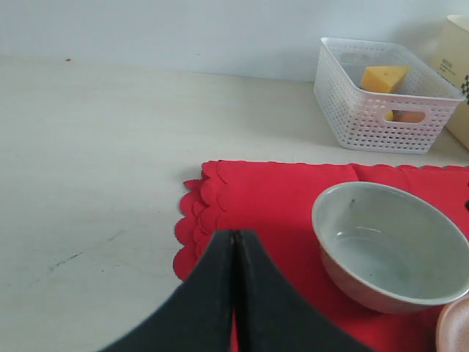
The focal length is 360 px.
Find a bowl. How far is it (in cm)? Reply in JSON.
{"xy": [388, 246], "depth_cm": 35.0}
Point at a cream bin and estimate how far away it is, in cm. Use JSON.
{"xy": [458, 66], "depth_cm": 54.2}
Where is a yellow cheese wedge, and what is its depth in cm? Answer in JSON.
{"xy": [385, 77], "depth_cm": 51.5}
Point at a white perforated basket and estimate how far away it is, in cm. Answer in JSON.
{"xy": [381, 110], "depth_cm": 45.7}
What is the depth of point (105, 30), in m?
0.61
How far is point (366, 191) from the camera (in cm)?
34.5
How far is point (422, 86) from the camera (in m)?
0.54
